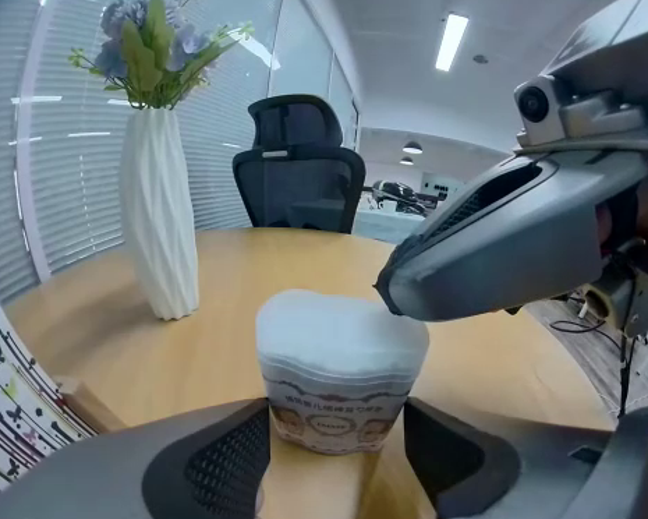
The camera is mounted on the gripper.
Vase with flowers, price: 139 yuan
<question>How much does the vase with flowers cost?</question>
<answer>The vase with flowers costs 139 yuan.</answer>
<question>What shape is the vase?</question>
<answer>Tall and narrow, with ridged sides</answer>
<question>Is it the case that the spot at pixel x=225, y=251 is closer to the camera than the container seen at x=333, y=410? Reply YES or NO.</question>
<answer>NO</answer>
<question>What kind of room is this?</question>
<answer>An office with window blinds</answer>
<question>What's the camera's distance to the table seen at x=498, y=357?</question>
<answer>16.0 centimetres</answer>
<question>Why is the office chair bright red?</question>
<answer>It isn't red; it's black.</answer>
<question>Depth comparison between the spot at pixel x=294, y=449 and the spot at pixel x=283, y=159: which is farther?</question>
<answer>The spot at pixel x=283, y=159</answer>
